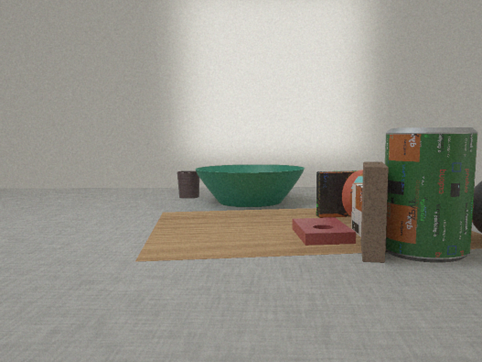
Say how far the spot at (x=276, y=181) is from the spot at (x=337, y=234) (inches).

8.5

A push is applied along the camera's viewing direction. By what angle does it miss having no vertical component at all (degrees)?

6

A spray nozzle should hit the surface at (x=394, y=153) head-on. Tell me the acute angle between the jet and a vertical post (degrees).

90

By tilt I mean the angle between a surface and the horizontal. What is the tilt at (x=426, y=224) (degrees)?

90

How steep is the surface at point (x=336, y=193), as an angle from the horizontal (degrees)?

90

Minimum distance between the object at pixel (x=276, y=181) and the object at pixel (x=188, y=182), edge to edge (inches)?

0.9

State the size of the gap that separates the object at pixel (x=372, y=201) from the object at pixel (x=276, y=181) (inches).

8.4

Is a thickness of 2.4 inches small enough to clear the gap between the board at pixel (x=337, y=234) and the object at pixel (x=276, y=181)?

yep

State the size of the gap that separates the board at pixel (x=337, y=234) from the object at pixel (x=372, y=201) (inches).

0.2

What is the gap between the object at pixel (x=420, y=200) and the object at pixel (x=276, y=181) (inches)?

8.8

